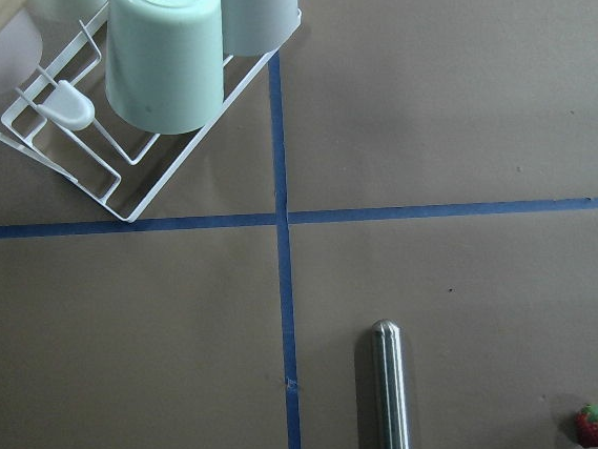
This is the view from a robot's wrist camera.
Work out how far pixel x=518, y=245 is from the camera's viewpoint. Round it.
0.41 m
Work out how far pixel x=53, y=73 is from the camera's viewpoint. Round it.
0.40 m
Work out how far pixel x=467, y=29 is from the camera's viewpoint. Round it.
0.43 m
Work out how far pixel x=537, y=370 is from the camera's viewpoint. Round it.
0.40 m
